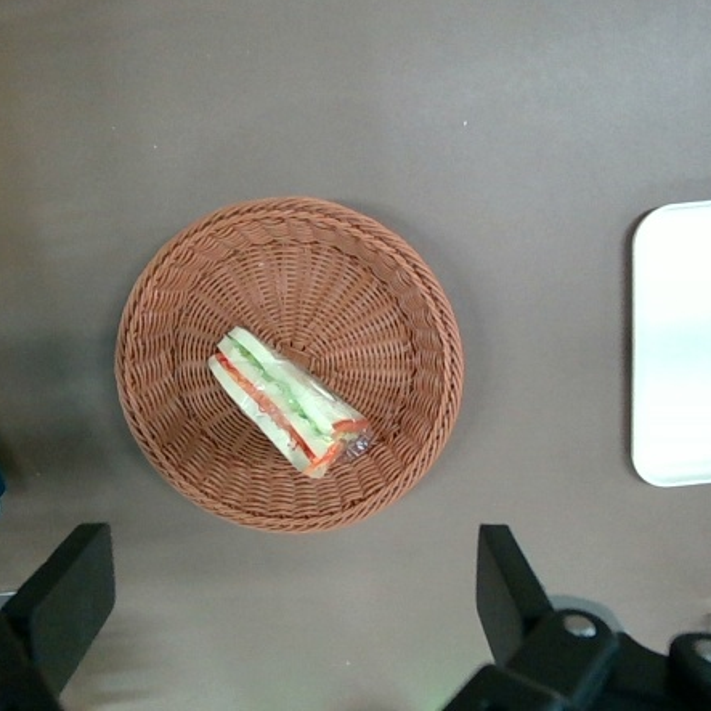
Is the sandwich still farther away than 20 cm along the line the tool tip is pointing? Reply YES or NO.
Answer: YES.
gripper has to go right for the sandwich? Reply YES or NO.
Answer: NO.
